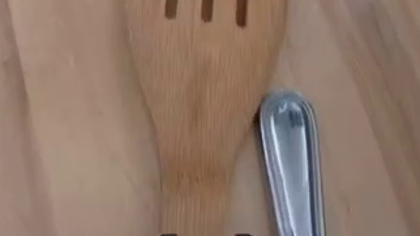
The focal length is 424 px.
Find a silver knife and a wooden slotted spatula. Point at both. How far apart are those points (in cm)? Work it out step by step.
Silver knife: pixel (294, 189), depth ≈ 13.7 cm
Wooden slotted spatula: pixel (206, 85), depth ≈ 14.0 cm
Offset across the image ≈ 4.4 cm
Depth offset = 14.0 - 13.7 = 0.3 cm
Straight-line distance = sqrt(offset across the image^2 + depth offset^2) = sqrt(4.4^2 + 0.3^2) = 4.4 cm
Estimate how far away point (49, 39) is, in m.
0.15
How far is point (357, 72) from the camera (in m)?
0.15
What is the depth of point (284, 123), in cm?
14.3
